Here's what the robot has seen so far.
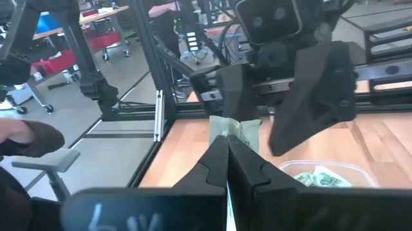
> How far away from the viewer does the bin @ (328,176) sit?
35 centimeters
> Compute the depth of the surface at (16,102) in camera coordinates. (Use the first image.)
305 centimeters
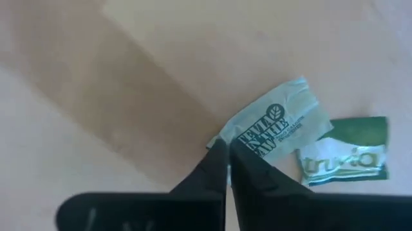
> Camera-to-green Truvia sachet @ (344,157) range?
11 centimeters
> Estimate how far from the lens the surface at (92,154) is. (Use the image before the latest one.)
193 centimeters
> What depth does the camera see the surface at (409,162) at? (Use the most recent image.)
11 centimeters
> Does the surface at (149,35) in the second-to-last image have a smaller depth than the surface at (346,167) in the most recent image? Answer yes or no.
No
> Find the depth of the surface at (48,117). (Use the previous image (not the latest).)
279 centimeters
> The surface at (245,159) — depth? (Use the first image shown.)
8 centimeters
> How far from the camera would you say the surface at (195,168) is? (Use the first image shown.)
7 centimeters
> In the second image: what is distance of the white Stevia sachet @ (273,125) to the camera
10 centimeters
